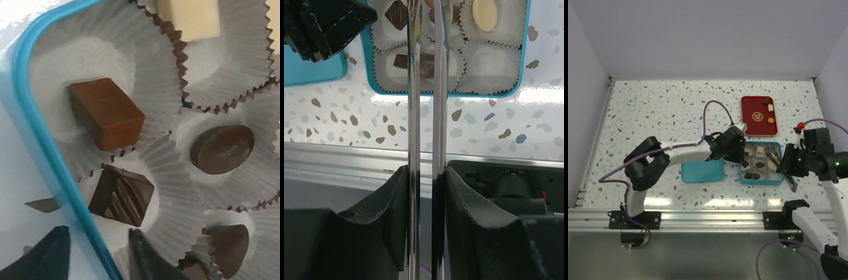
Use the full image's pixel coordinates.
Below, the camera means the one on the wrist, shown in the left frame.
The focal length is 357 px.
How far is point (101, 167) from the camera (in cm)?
17.4
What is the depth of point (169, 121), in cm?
17.4
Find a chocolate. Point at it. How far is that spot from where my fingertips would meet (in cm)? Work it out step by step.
Where the fingertips would meet: pixel (97, 235), depth: about 14.8 cm
Chocolate: pixel (106, 114), depth: about 14.8 cm
Ahead = object depth - fingertip depth = 14.8 - 14.8 = 0.0 cm
Right of the fingertips: about 0.4 cm
Down from the fingertips: about -5.0 cm
Total distance = sqrt(ahead^2 + right^2 + down^2) = sqrt(0.0^2 + 0.4^2 + (-5.0)^2) = 5.0 cm
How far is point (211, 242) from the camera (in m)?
0.199
